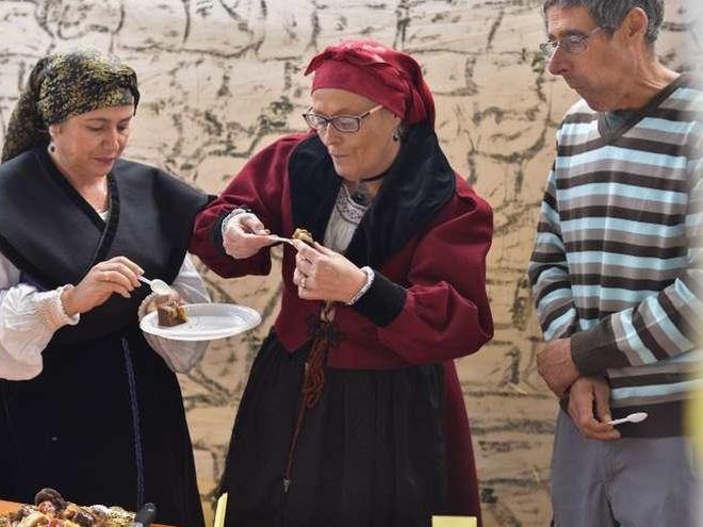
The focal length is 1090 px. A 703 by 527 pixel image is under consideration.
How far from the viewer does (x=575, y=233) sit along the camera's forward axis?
2.84 m

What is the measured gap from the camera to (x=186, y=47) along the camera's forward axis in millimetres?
4053

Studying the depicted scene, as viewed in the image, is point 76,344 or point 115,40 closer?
point 76,344

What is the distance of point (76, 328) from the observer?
3.00 metres

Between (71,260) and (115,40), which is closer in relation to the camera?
(71,260)

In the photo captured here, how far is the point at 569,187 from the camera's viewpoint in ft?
9.37

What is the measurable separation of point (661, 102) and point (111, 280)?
1.45m

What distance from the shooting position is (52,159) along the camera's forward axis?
3081 millimetres

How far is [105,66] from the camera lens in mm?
2967

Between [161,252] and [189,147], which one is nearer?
[161,252]

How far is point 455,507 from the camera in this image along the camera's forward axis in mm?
2997

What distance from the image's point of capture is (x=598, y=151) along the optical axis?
9.10 ft

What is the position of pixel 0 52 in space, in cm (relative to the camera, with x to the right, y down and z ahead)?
(-132, -79, 411)

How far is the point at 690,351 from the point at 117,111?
1.62 metres

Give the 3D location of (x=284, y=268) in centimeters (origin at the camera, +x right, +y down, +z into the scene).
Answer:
(-18, 1, 302)

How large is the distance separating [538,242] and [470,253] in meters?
0.30

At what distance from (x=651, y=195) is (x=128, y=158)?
217 centimetres

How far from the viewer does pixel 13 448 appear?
3.04 m

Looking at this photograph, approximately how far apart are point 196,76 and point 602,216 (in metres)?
1.86

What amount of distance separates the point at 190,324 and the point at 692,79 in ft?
4.76

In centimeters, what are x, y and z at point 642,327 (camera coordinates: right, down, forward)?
(71, 16, 268)
